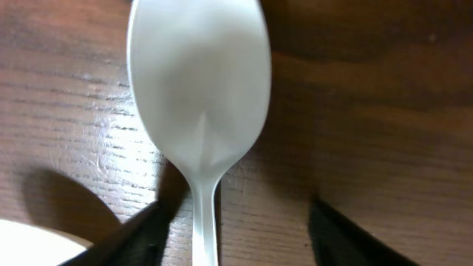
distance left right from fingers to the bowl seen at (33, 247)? left by 8.2 centimetres
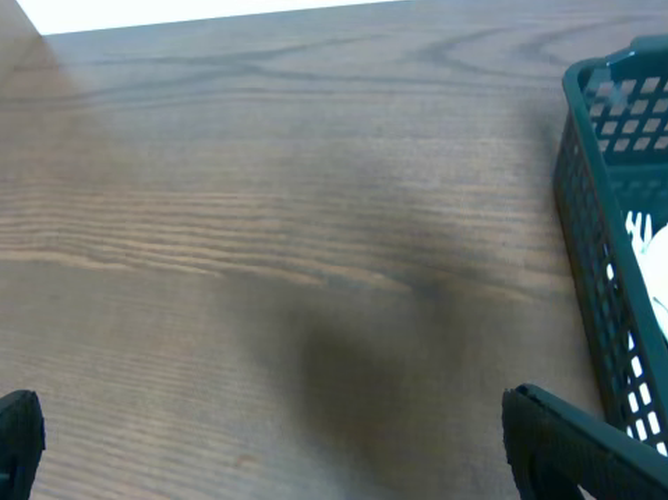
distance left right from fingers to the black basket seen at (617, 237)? right by 15.3 centimetres
